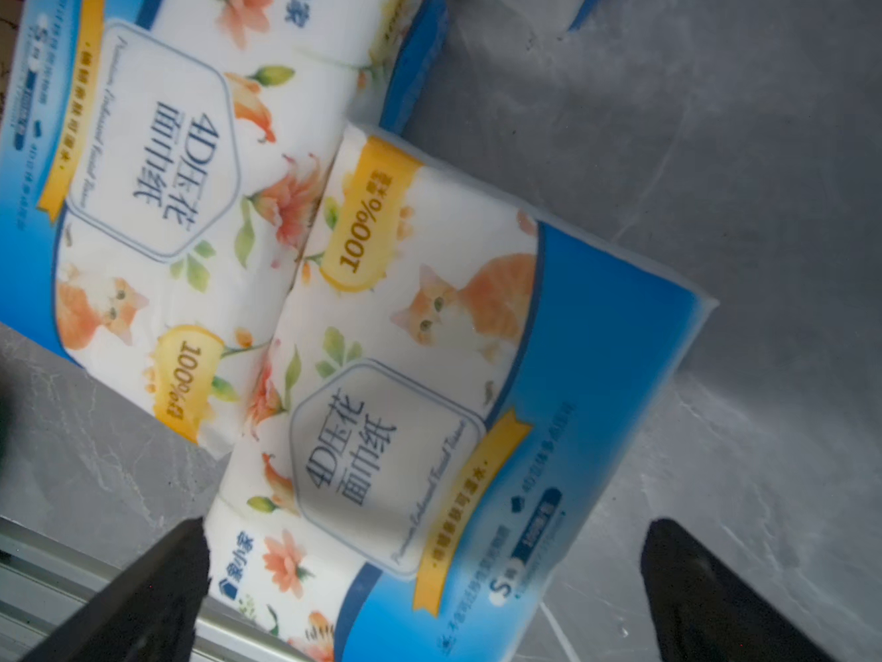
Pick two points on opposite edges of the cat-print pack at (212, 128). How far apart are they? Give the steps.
Real size ≈ 8.3 cm
Edge pixels: (20, 28), (324, 187)
Size in the image = sqrt((324 - 20)^2 + (187 - 28)^2) = 343 px
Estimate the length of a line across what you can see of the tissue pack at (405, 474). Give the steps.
Real size ≈ 12.4 cm
Edge pixels: (316, 660), (533, 210)
Size in the image = sqrt((533 - 316)^2 + (660 - 210)^2) = 500 px
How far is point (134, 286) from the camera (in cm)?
11.2
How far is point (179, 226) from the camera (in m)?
0.107
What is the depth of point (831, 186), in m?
0.141
